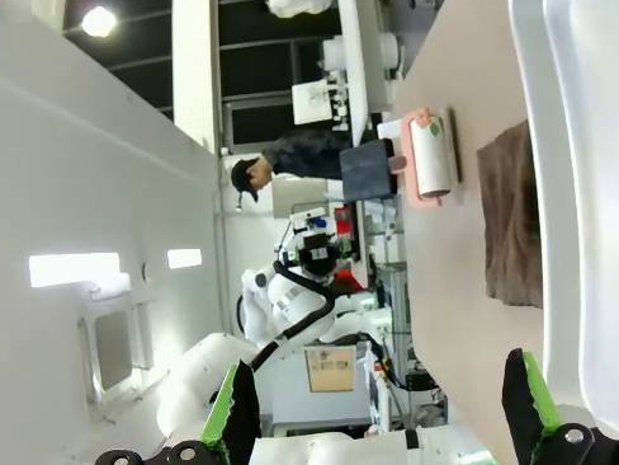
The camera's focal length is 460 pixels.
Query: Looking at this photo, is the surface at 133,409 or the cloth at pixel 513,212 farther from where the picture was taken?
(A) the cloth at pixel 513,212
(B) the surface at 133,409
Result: B
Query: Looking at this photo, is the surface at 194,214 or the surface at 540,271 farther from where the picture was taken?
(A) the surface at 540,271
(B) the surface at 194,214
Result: B
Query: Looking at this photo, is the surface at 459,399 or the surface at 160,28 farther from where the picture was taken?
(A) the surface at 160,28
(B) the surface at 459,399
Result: A
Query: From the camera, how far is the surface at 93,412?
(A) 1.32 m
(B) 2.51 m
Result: B
